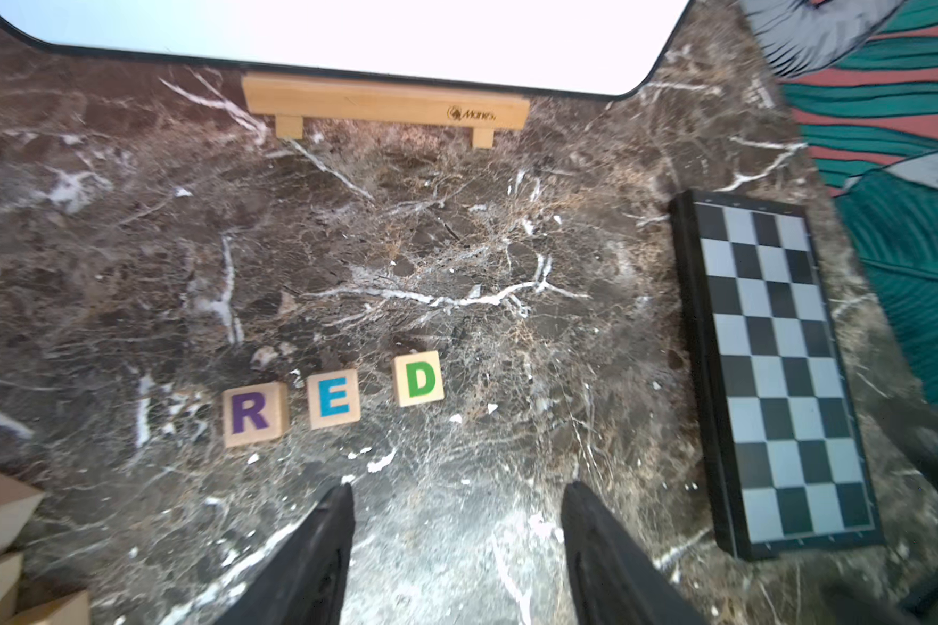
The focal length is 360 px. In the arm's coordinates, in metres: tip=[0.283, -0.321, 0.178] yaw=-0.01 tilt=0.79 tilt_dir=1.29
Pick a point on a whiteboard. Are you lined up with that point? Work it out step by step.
Whiteboard: pixel (337, 19)
Spot straight below the gripper: (390, 442)
Offset right in the picture ≈ -0.051 m
Offset up in the picture ≈ 0.232 m
Picture right, in the arm's axes = (cos(yaw), sin(yaw)) = (cos(-0.01), sin(-0.01)) = (1.000, -0.010)
Picture up, in the arm's axes = (-sin(yaw), cos(yaw)) = (0.010, 1.000)
Move = offset right × picture right + offset up × picture up = -0.051 × (1.000, -0.010) + 0.232 × (0.010, 1.000) = (-0.049, 0.233) m
New position = tip + move = (0.283, -0.321) + (-0.049, 0.233) = (0.234, -0.088) m
Length of the move = √((-0.049)² + 0.233²) = 0.238 m
Lined up (within 0.02 m)? 0.238 ≥ 0.02, so no
